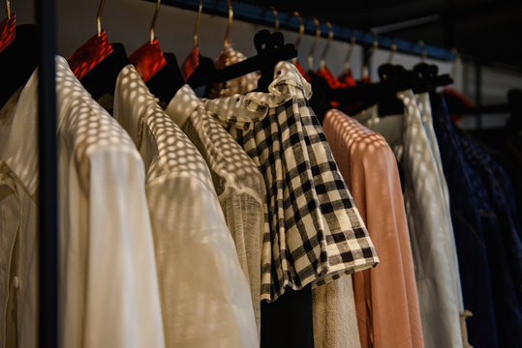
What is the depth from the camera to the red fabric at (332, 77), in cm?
94.4
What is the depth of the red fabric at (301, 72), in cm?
75.3
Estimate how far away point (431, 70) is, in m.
0.857
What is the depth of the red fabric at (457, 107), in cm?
111.4
